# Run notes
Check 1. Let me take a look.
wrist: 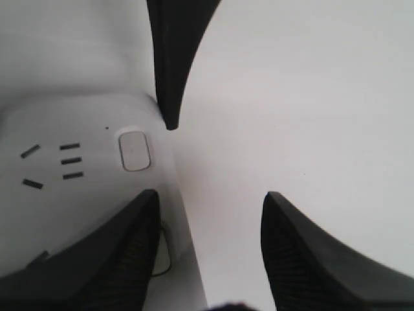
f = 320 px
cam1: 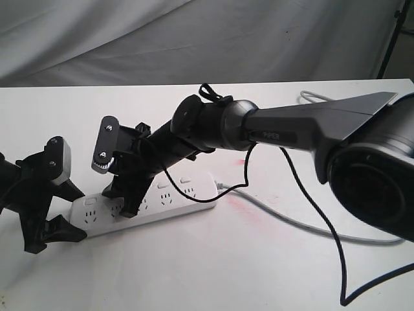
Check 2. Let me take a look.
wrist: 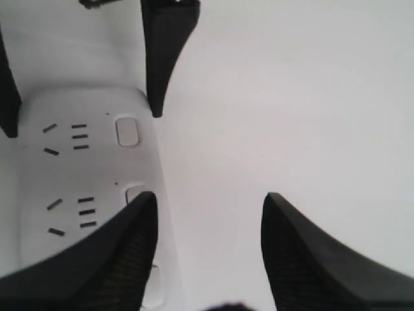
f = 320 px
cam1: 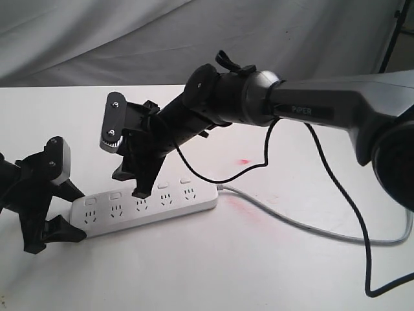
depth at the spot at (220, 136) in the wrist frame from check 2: 22 centimeters
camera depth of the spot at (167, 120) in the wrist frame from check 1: 15 centimeters
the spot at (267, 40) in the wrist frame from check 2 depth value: 25 centimeters
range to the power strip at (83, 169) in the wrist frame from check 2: 16 centimeters
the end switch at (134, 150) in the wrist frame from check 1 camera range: 13 centimeters
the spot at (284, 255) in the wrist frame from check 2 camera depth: 9 centimeters
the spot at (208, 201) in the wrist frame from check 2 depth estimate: 20 centimeters
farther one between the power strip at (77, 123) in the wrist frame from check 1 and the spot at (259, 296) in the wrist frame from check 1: the spot at (259, 296) in the wrist frame from check 1
